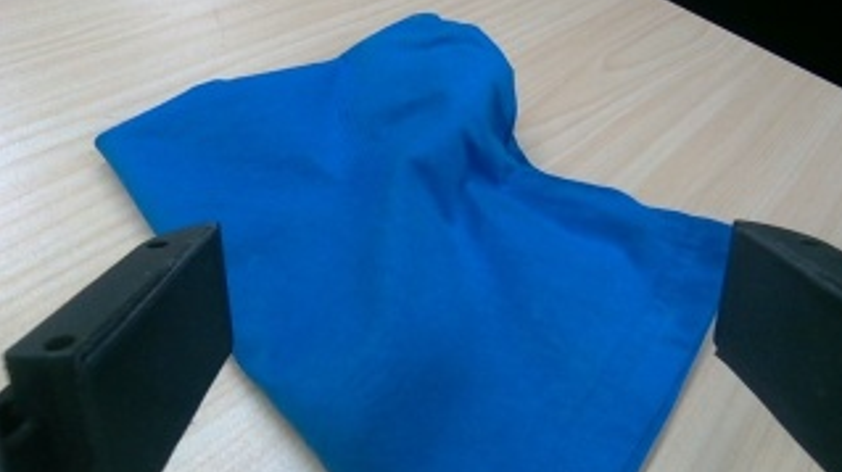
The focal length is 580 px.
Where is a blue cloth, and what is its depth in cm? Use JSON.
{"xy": [471, 299], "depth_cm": 18.3}
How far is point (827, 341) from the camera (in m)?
0.073
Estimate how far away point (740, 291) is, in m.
0.089
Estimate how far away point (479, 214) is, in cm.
20.6
